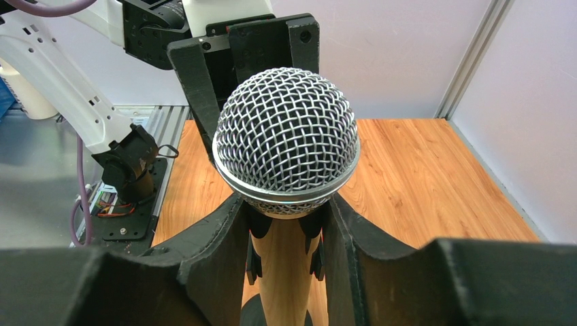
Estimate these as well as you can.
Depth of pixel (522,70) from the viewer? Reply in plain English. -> From the viewpoint of this photo, pixel (522,70) is 60.7 cm away.
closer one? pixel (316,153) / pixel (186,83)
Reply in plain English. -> In the depth comparison of pixel (316,153) and pixel (186,83), the closer one is pixel (316,153).
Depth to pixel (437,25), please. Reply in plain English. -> The picture puts pixel (437,25) at a depth of 67.8 cm.
